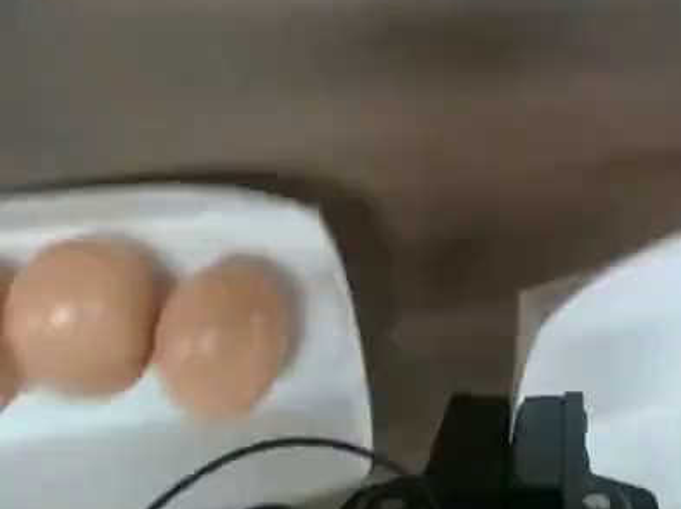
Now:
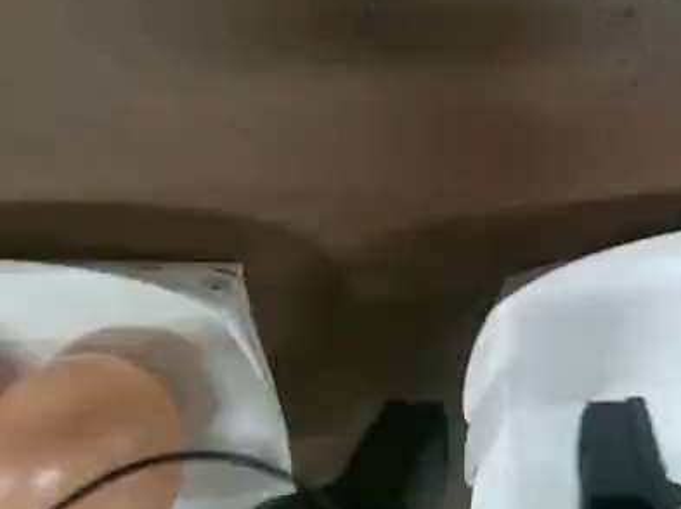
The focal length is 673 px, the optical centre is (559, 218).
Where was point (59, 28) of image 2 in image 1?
[209, 55]
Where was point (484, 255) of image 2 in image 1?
[481, 190]
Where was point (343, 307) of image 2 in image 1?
[388, 231]
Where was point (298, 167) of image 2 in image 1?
[354, 134]
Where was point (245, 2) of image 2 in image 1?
[316, 30]
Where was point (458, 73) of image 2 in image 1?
[452, 65]
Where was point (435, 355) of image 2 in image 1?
[453, 265]
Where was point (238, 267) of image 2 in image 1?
[318, 204]
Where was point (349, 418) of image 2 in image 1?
[396, 314]
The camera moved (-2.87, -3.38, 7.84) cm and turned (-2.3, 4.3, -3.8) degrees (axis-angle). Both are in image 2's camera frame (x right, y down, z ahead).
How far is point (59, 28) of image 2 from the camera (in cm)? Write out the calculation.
Same point in image 1: (209, 55)
Lens distortion: small
Without the rotation = (209, 55) rotated by (2.3, -4.3, 3.8) degrees = (151, -8)
Disparity in x = 151 - 59 = 92 px
Pixels from centre = 151 - 559 = -408 px
Depth = (focal length * move right - pixels from centre * move ahead) / disparity = (673 * (-2.87) - (-408) * 7.84) / 92 = (-1931.51 - (-3198.72)) / 92 = 1267.21 / 92 = 13.8 cm
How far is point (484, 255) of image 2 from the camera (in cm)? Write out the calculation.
Same point in image 1: (481, 190)
Lens distortion: small
Without the rotation = (481, 190) rotated by (2.3, -4.3, 3.8) degrees = (432, 156)
Disparity in y = 156 - 255 = -99 px
Pixels from centre = 156 - 218 = -62 px
Depth = (focal length * move down - pixels from centre * move ahead) / disparity = (673 * (-3.38) - (-62) * 7.84) / (-99) = (-2274.74 - (-486.08)) / (-99) = -1788.66 / (-99) = 18.1 cm
